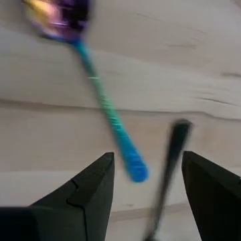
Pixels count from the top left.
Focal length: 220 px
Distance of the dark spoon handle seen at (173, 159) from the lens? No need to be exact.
Maybe 0.19m.

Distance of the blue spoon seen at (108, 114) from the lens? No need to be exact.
Maybe 0.16m.

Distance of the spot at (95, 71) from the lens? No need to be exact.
Maybe 0.14m.

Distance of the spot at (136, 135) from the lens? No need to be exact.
Maybe 0.17m.

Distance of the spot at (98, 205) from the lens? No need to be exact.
Maybe 0.07m.

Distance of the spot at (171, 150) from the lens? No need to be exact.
Maybe 0.19m.

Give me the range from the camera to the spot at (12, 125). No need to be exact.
Around 0.14m.

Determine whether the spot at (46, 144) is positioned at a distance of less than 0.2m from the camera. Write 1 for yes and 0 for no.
1

